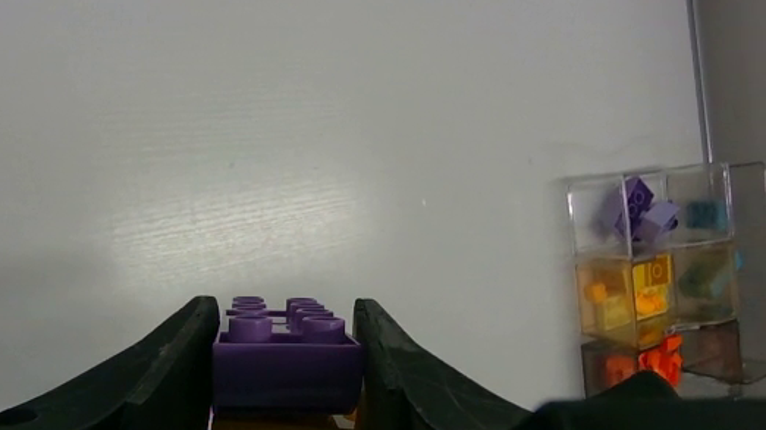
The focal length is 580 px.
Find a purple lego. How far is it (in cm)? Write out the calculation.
Location: (659, 219)
Endpoints: (647, 243), (671, 201)
Size in the image = √((671 - 647)² + (243 - 201)²) = 48 px
True size ≈ 4.7 cm
Depth = focal length · true size / size in the image = 580 · 4.7 / 48 = 56.8 cm
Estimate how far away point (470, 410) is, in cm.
7.6
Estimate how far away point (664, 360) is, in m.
0.594
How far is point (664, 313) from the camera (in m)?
0.601
